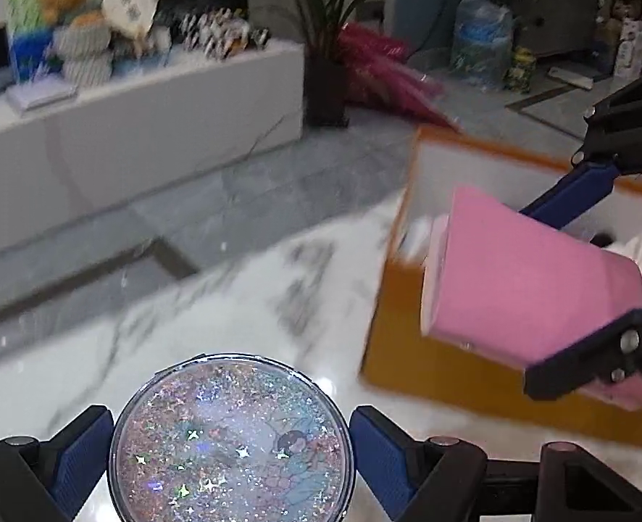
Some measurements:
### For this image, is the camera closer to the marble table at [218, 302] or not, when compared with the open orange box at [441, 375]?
no

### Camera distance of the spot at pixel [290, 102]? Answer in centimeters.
145.4cm

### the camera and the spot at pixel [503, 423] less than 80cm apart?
yes

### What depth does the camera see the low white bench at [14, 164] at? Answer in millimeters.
948mm

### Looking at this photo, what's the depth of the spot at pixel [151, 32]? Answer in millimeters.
1219mm

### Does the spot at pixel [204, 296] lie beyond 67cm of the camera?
no

